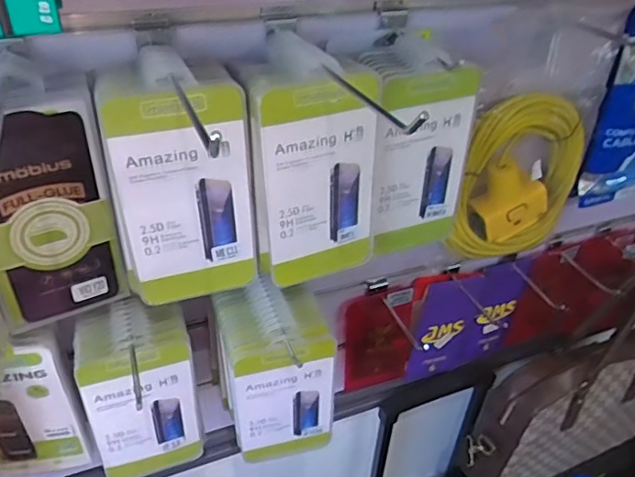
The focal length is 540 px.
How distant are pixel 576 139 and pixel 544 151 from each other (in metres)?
0.03

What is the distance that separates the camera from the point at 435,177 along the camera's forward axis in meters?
0.45

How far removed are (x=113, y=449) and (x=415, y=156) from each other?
0.37m

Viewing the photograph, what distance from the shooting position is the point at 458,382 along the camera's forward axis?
80.2cm

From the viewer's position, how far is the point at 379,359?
0.68 metres

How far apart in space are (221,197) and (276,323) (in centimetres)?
12.6

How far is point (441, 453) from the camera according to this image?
1.04 metres

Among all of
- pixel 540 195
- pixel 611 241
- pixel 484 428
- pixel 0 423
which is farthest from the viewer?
pixel 484 428

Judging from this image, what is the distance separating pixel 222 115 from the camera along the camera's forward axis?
1.138ft

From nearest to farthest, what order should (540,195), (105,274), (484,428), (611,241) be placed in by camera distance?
(105,274)
(540,195)
(611,241)
(484,428)

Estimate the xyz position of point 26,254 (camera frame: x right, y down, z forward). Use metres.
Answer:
(-0.201, 0.011, 0.371)

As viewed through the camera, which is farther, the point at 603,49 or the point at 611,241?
the point at 611,241

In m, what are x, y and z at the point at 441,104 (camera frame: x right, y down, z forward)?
(0.095, -0.102, 0.409)

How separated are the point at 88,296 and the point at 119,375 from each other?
0.229 ft

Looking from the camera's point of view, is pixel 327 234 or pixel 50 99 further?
pixel 327 234

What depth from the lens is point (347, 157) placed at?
390 mm

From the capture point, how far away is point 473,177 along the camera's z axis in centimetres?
52.9

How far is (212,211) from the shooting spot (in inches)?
15.13

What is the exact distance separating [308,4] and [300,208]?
0.15 metres

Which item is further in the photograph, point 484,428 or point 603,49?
point 484,428

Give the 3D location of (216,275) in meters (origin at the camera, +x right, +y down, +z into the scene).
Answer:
(-0.079, 0.029, 0.419)

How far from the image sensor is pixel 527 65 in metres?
0.48

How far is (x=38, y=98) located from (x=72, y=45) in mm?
52
